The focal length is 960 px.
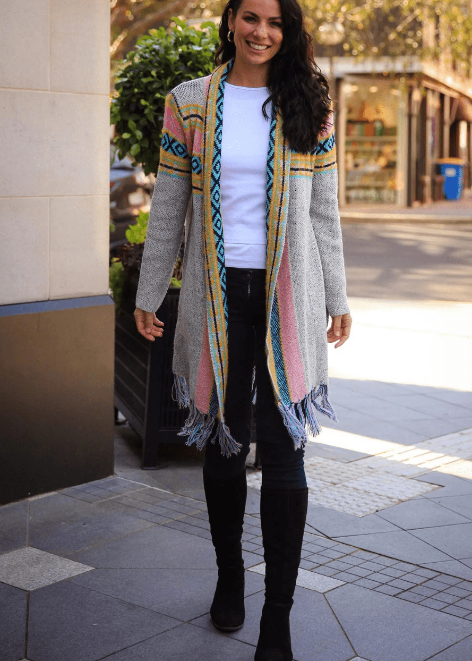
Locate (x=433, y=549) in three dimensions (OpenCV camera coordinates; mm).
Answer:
(795, 879, 3845)

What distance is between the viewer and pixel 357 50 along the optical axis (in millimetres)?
27504

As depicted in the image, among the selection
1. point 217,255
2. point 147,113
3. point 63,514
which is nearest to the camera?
point 217,255

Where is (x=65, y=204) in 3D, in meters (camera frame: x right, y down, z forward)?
(-0.79, -0.58, 4.44)

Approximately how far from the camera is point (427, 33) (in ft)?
101

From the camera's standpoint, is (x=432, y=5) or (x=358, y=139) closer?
(x=432, y=5)

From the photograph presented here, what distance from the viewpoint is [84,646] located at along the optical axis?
2955 mm

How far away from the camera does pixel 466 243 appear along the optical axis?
1905cm

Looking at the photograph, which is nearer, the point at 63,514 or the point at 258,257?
the point at 258,257

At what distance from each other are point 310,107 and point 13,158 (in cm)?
182

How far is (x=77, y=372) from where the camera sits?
4.53 meters

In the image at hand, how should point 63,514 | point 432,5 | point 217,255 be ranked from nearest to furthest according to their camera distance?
point 217,255
point 63,514
point 432,5

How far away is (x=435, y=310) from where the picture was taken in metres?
10.2

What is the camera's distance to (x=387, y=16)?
2960cm

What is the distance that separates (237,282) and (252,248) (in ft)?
0.37

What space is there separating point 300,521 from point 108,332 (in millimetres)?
1961

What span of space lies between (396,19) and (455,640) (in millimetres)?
29037

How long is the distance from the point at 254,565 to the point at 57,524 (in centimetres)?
93

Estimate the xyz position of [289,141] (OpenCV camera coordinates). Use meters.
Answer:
(0.16, -0.56, 2.84)

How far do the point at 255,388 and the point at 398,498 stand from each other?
5.76 ft

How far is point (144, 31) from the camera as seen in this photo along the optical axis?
54.7ft

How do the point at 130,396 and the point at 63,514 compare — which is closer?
the point at 63,514

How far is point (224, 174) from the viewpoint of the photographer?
9.36 ft
